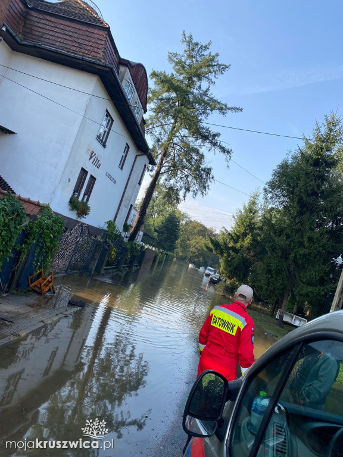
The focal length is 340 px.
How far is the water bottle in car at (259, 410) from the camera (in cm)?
176.1
